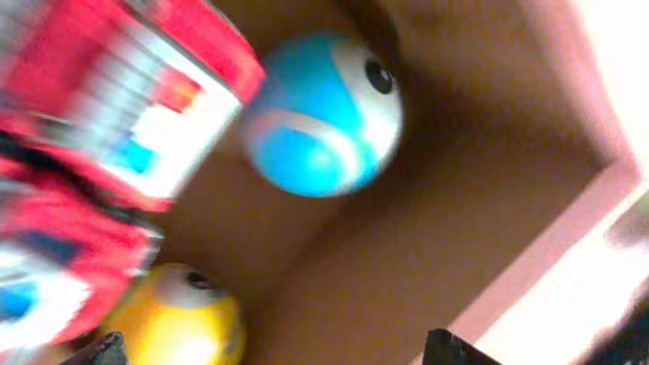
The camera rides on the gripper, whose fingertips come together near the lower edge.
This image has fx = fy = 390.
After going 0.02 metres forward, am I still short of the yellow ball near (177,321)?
Yes.
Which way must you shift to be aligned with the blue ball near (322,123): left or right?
Right.
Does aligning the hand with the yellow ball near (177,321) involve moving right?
No.
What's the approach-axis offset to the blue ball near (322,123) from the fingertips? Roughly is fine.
6 centimetres.
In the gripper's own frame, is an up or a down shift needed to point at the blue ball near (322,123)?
Up.
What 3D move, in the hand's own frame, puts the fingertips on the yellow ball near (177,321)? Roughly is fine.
4 centimetres to the left, 3 centimetres down and 4 centimetres forward.
